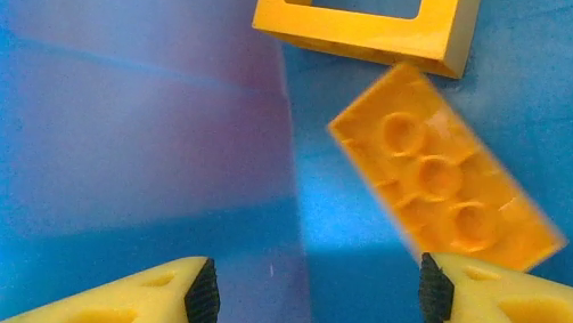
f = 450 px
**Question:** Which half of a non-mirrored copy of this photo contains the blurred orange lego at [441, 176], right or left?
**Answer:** right

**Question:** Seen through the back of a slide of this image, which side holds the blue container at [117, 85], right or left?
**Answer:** right

